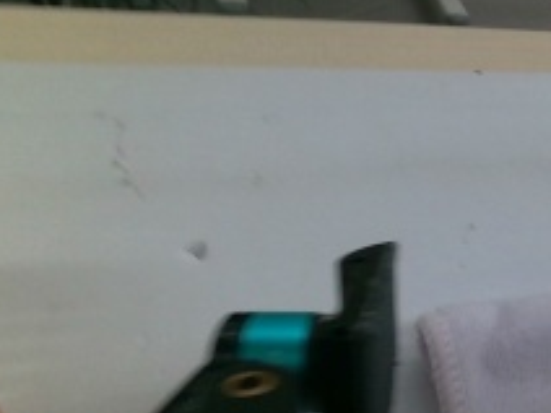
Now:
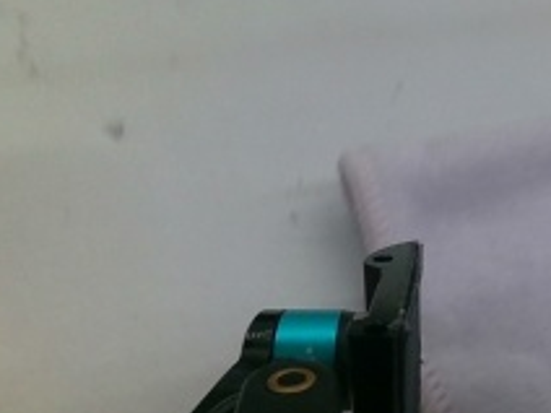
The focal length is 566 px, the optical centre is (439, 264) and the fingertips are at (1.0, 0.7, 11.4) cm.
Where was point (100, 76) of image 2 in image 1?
[187, 191]
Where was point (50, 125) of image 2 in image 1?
[137, 241]
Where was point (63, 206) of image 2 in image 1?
[143, 329]
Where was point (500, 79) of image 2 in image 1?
out of view
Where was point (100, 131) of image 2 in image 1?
[183, 250]
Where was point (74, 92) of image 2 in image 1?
[162, 206]
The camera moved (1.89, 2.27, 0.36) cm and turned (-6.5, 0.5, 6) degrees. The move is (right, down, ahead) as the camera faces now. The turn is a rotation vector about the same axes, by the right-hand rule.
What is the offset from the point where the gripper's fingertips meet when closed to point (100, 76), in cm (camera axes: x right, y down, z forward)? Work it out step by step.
In image 1: (187, 191)
Lens distortion: small
Corrected for the turn = (187, 191) rotated by (6.5, -0.5, -6) degrees = (166, 152)
Shift in y = 152 − 76 = 76 px
Pixels from centre = 152 − 264 = -112 px
Depth = (focal length × move down − pixels from centre × move ahead) / shift = (566 × 2.27 − (-112) × 0.36) / 76 = (1284.82 − (-40.32)) / 76 = 1325.14 / 76 = 17.4 cm
Right of the camera ≈ -10.6 cm
Down from the camera ≈ -5.9 cm
Offset = (right, down, depth) − fingertips = (-10.6, -5.9, 17.4) − (1.0, 0.7, 11.4) = (-11.6, -6.6, 6.0) cm
Between the fingers? no
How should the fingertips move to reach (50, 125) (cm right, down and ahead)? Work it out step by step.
In image 1: (137, 241)
Lens distortion: small
Corrected for the turn = (137, 241) rotated by (6.5, -0.5, -6) degrees = (124, 209)
Shift in y = 209 − 125 = 84 px
Pixels from centre = 209 − 264 = -55 px
Depth = (focal length × move down − pixels from centre × move ahead) / shift = (566 × 2.27 − (-55) × 0.36) / 84 = (1284.82 − (-19.8)) / 84 = 1304.62 / 84 = 15.5 cm
Right of the camera ≈ -10.8 cm
Down from the camera ≈ -3.9 cm
Offset = (right, down, depth) − fingertips = (-10.8, -3.9, 15.5) − (1.0, 0.7, 11.4) = (-11.8, -4.6, 4.1) cm
Between the fingers? no
